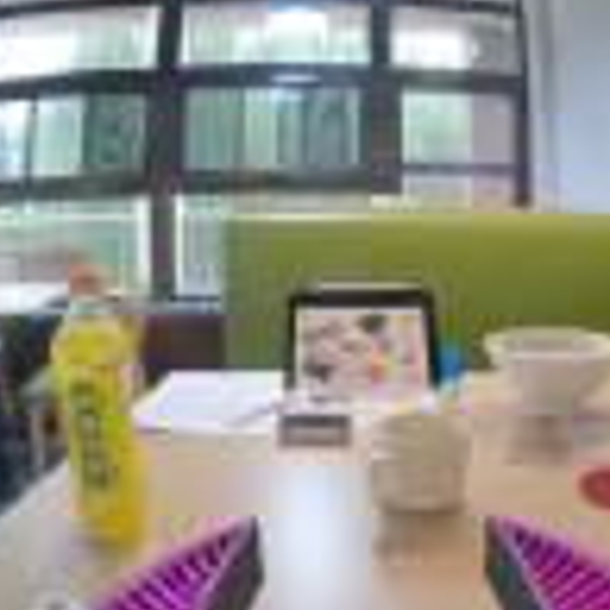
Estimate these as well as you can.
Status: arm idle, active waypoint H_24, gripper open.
Operator: Of the white bowl at <556, 374> and the small white cup at <418, 455>, which is a longer way from the camera?
Robot: white bowl
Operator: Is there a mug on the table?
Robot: Yes, there is.
Operator: Measured from the camera, is the surface at <518, 3> farther than the surface at <91, 411>? (yes/no)
Robot: Yes
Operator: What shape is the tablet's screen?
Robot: Rectangular.
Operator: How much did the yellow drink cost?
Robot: Can't tell from the photo.
Operator: Please tell me whether the bottle at <97, 418> or the surface at <305, 248> is farther from the camera.
Robot: surface at <305, 248>
Operator: What's the depth of the surface at <9, 160> in this frame in m?
Robot: 3.0
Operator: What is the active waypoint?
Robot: The active waypoint is H_24.
